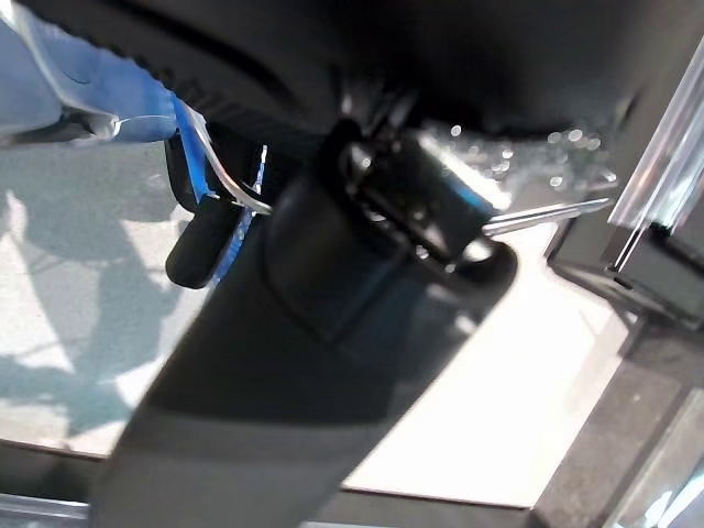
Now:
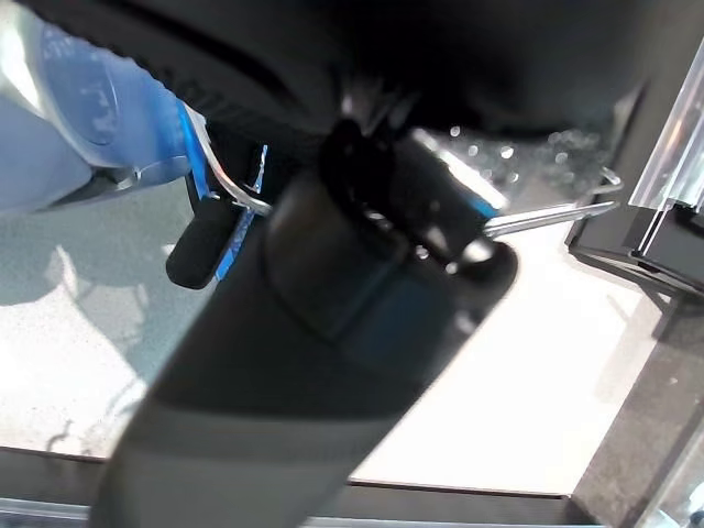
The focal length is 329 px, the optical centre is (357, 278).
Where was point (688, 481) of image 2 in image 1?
[645, 497]
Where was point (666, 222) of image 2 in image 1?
[642, 241]
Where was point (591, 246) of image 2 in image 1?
[569, 260]
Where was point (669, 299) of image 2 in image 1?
[636, 319]
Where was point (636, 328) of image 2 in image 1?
[603, 345]
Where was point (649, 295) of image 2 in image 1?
[618, 313]
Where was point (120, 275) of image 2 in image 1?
[82, 246]
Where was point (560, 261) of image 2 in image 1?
[539, 273]
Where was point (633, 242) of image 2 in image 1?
[609, 258]
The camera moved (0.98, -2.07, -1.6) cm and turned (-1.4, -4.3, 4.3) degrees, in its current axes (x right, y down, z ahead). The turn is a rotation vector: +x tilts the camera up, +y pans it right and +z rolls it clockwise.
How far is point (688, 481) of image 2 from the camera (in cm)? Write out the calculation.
In image 1: (645, 497)
Lens distortion: too large to triangulate
Estimated depth ≈ 65.0 cm
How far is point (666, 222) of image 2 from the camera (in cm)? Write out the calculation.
In image 1: (642, 241)
Lens distortion: small
Without the rotation = (642, 241) rotated by (1.4, 4.3, -4.3) degrees = (685, 206)
Disparity in x = 685 − 666 = 19 px
Pixels from centre = 685 − 357 = 328 px
Depth = (focal length × move right − pixels from centre × move ahead) ÷ disparity = (329 × 0.98 − 328 × (-1.6)) ÷ 19 = (322.42 − (-524.8)) ÷ 19 = 847.22 ÷ 19 = 44.6 cm
